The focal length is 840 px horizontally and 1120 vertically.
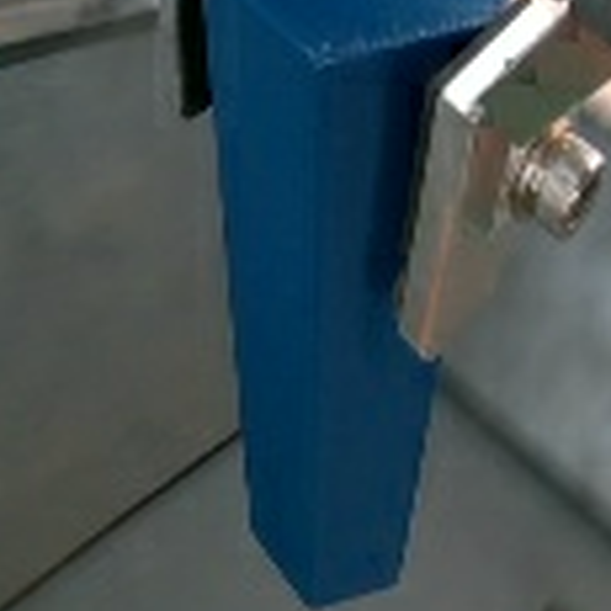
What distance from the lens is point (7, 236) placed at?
45.5 centimetres

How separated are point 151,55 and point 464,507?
312mm

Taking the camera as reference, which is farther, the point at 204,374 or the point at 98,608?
the point at 204,374

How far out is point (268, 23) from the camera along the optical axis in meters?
0.118

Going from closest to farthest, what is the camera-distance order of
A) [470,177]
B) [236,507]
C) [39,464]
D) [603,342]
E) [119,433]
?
[470,177]
[39,464]
[119,433]
[236,507]
[603,342]

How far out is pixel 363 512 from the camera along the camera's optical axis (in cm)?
19.3

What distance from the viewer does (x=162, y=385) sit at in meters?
0.518

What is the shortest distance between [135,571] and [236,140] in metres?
0.375

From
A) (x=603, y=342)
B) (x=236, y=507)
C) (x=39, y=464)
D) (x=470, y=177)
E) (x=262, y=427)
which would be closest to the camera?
(x=470, y=177)

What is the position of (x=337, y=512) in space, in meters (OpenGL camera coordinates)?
(0.007, -0.035, -0.186)

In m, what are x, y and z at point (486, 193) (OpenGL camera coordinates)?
(0.024, 0.011, -0.112)

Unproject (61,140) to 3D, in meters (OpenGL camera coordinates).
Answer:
(-0.144, 0.073, -0.486)

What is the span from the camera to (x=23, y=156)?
0.467 meters

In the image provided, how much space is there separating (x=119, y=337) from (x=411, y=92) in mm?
402

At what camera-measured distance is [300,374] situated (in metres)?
0.157

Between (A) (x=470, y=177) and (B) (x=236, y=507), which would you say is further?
(B) (x=236, y=507)

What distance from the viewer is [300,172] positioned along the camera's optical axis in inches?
4.96

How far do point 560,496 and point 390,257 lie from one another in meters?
0.518

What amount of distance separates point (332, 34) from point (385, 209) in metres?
0.026

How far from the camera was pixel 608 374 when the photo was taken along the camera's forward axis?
624 mm

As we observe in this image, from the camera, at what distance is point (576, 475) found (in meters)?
0.612

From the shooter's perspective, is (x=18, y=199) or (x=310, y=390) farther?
(x=18, y=199)
